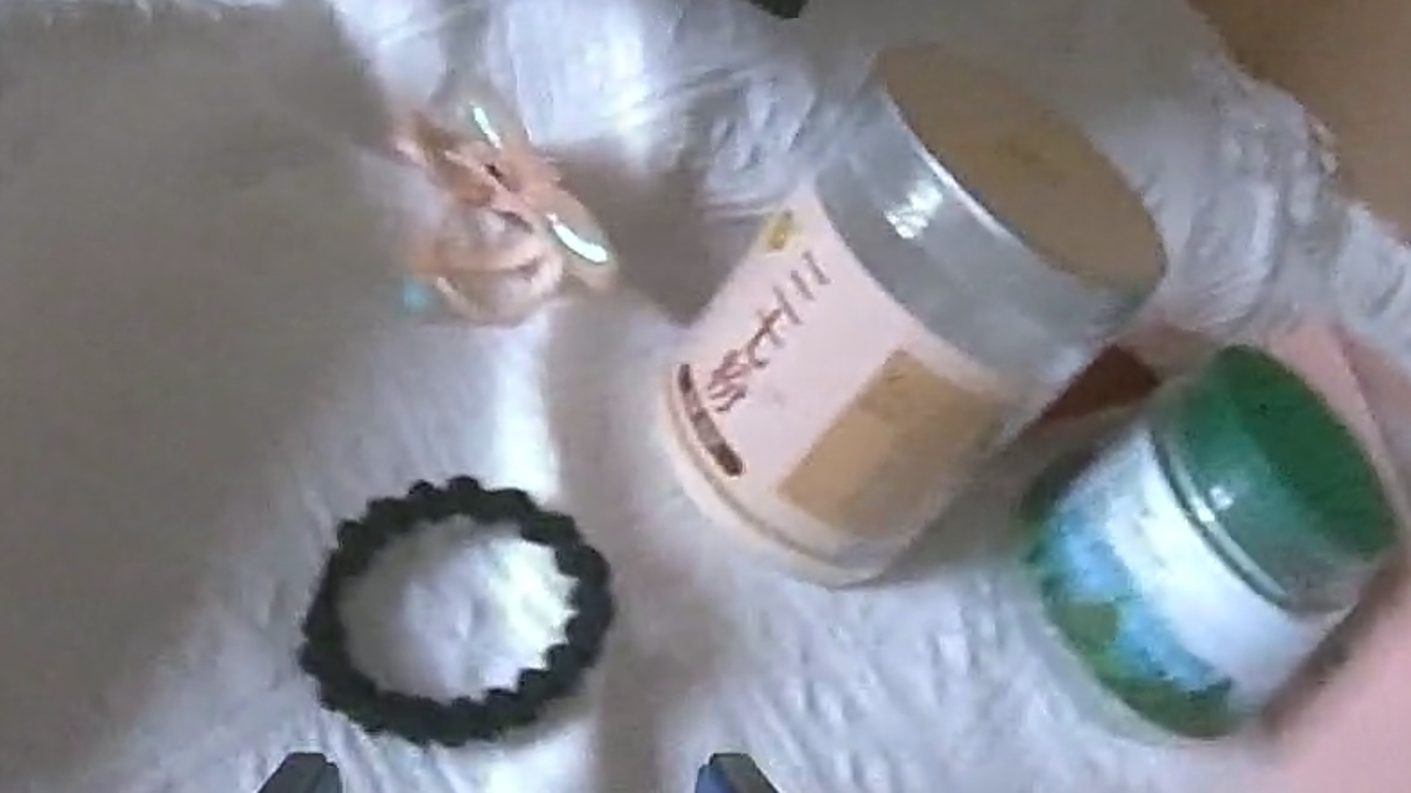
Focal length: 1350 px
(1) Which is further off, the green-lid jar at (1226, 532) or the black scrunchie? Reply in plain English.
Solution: Between the green-lid jar at (1226, 532) and the black scrunchie, the more distant from the lens is the green-lid jar.
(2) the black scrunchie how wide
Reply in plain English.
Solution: The black scrunchie is approximately 5.2 cm in width.
